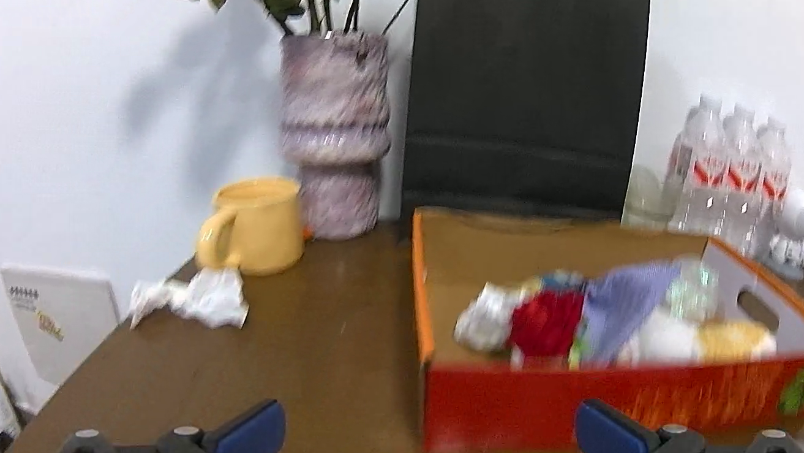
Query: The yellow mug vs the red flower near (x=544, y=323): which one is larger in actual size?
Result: The yellow mug
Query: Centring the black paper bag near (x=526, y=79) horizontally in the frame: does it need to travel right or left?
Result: Left
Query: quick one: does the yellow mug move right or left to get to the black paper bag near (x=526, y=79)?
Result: Right
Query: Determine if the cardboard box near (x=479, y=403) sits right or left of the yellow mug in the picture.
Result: Right
